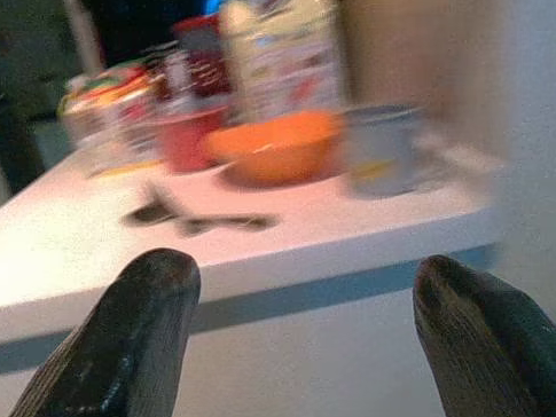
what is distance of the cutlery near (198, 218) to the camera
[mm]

479

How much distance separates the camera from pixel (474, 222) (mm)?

390

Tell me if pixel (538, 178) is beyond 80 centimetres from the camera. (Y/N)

N.

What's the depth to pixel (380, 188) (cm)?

44.8

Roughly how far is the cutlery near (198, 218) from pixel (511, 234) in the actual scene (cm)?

29.1

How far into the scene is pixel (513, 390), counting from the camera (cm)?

6.4

